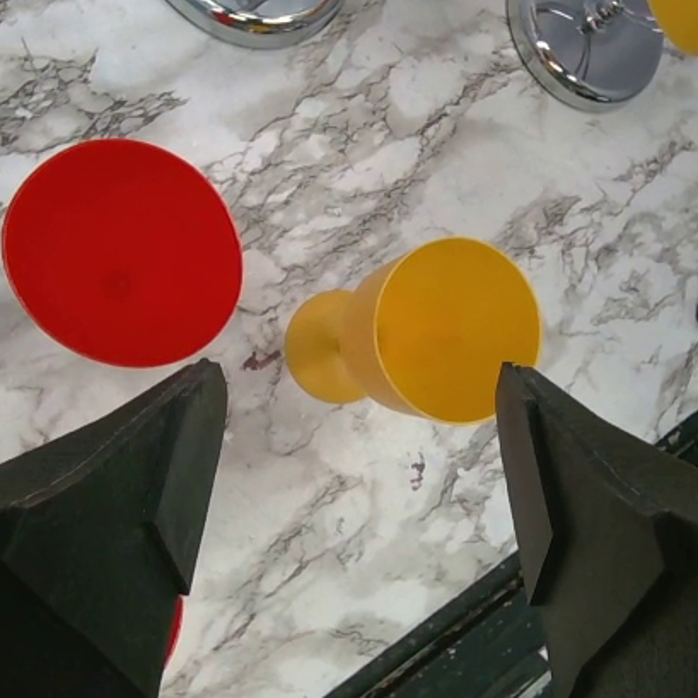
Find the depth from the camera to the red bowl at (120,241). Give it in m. 0.251 metres from the camera.
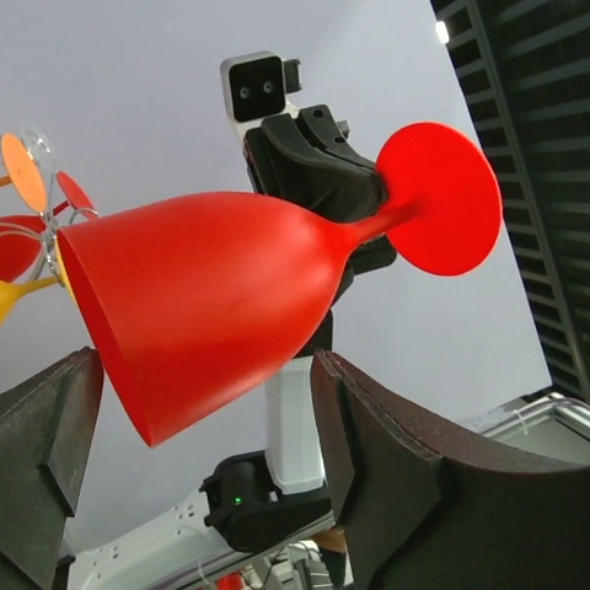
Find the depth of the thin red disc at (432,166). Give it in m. 0.223 metres from the camera.
